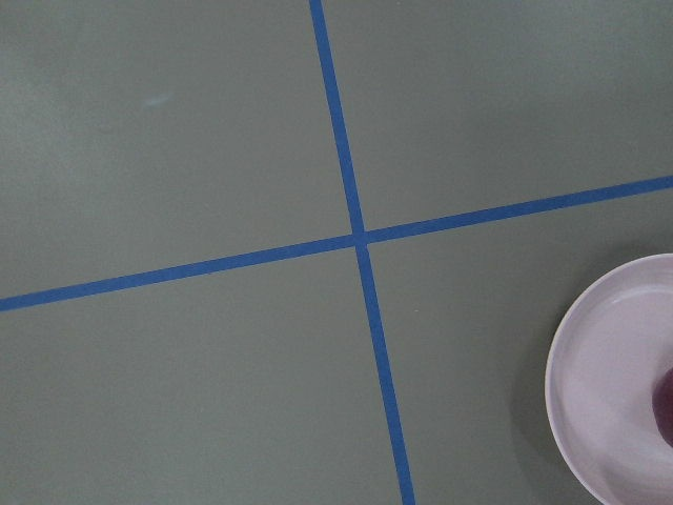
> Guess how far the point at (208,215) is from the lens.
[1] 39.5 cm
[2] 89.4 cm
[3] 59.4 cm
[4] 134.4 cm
1
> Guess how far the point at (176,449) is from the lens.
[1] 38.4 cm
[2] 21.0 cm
1
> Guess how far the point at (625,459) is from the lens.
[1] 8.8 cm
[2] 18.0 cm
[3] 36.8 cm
3
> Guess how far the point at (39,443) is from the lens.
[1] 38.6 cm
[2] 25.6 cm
1
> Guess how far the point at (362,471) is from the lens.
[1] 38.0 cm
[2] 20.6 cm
1
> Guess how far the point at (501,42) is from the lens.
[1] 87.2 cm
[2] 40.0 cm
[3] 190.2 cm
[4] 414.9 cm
2
